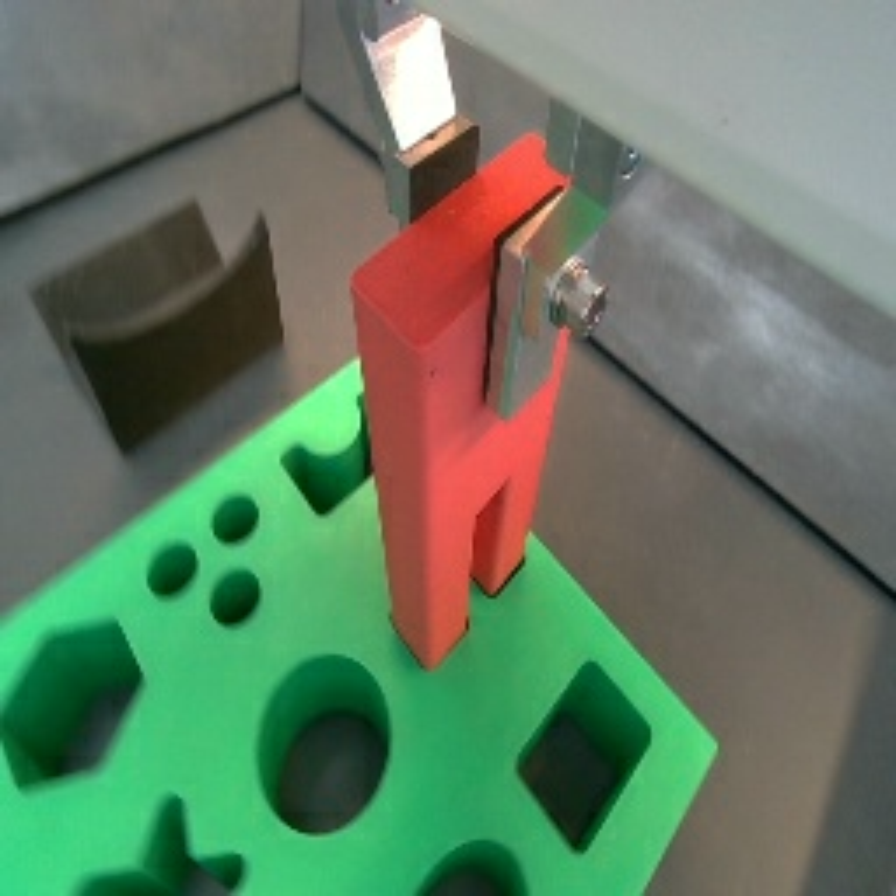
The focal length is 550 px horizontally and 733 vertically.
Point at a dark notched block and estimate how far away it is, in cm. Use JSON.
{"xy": [155, 323], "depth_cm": 30.8}
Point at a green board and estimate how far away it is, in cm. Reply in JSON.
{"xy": [183, 778], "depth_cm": 20.6}
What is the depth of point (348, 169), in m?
0.502
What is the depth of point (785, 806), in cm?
26.2
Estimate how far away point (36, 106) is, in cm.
43.9
